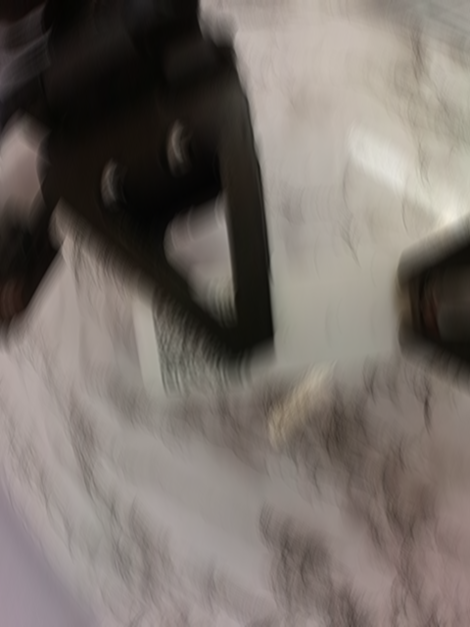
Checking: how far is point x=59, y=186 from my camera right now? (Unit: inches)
3.2
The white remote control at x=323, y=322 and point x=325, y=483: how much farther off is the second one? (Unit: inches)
3.8
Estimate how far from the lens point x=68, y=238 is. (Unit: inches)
11.9
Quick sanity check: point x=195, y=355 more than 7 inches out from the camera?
no
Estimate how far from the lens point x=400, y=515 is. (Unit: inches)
6.7
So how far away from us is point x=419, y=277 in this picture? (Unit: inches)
3.1
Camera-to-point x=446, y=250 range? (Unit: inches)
2.6
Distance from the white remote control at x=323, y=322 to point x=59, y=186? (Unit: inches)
3.4
